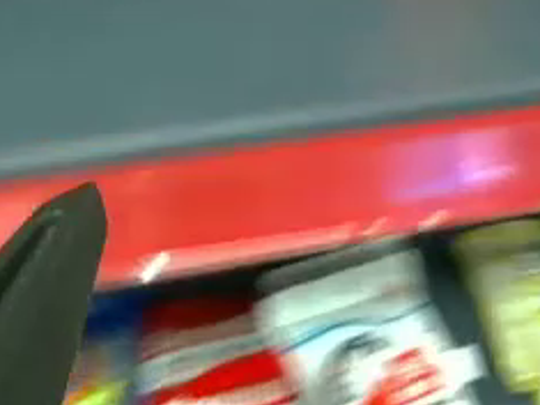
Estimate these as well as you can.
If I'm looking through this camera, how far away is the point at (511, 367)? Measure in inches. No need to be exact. About 26 inches from the camera.
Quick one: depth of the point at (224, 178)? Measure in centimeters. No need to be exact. Its depth is about 28 centimeters.
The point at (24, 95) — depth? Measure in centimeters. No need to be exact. Around 31 centimeters.
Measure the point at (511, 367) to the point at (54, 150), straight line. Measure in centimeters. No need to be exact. I get 52 centimeters.
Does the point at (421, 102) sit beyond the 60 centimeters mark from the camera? No.
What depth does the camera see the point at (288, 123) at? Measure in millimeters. 282 millimeters, roughly.
